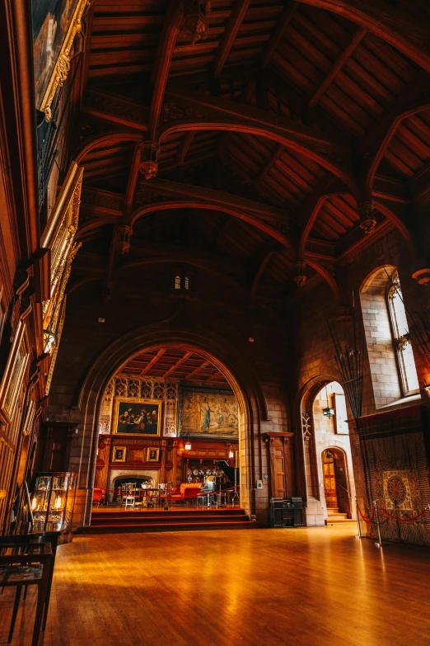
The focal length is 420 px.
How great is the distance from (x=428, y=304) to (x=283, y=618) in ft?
24.1

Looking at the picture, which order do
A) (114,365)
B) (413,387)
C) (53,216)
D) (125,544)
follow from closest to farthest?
(53,216) → (125,544) → (413,387) → (114,365)

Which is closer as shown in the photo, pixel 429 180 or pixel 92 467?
pixel 429 180

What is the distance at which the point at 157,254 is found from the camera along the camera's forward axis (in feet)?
43.7

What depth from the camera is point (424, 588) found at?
459 centimetres

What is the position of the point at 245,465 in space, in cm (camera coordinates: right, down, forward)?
(93, 441, 1284)

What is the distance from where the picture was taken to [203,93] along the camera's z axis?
809 centimetres

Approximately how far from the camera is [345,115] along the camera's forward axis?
926 cm

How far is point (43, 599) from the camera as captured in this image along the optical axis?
2.60 metres

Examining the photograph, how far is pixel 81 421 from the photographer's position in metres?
11.5

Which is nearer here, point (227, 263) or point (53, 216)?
point (53, 216)

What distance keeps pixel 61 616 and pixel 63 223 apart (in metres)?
4.30

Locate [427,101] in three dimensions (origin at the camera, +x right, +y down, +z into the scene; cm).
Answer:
(385, -400, 753)

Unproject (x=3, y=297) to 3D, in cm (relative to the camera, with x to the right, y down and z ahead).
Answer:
(-160, -19, 315)

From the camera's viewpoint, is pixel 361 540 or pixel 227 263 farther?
pixel 227 263

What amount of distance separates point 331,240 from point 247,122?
5.17 meters

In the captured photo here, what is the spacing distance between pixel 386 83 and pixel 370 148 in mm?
1219

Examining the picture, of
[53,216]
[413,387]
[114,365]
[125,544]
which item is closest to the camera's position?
[53,216]

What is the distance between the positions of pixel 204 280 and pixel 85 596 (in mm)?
10845

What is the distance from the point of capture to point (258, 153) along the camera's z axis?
11094 mm

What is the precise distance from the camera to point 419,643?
9.72 feet

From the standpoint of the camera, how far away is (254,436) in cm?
1298

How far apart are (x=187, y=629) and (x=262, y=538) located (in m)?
6.69
